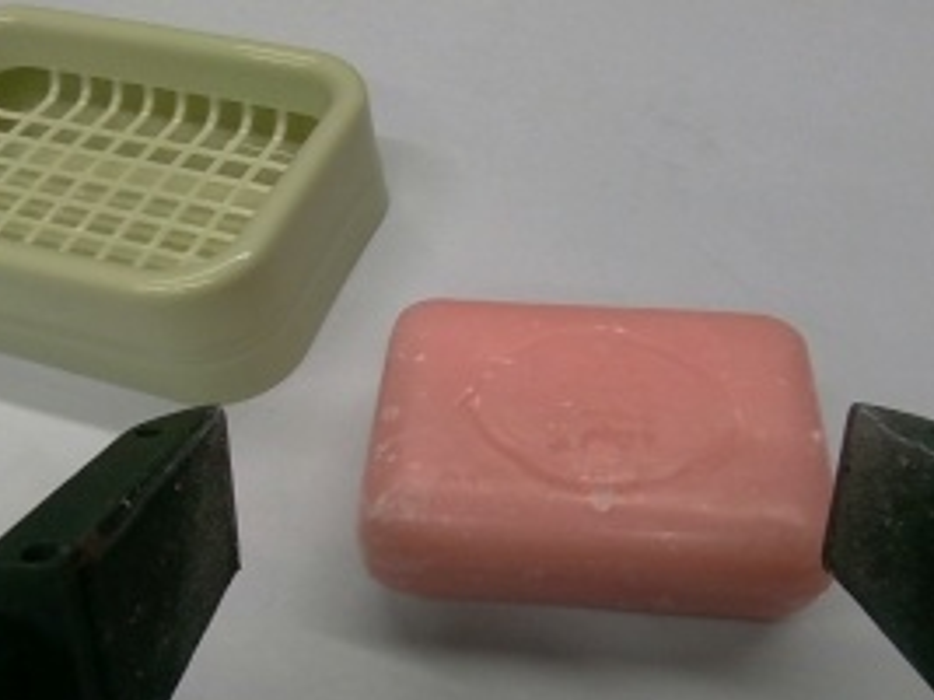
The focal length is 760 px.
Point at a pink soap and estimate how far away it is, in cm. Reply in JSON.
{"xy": [599, 463], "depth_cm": 12.1}
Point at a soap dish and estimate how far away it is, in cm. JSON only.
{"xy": [85, 194], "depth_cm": 18.5}
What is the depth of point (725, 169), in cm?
20.6
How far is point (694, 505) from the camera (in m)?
0.117
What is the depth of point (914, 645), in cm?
8.3
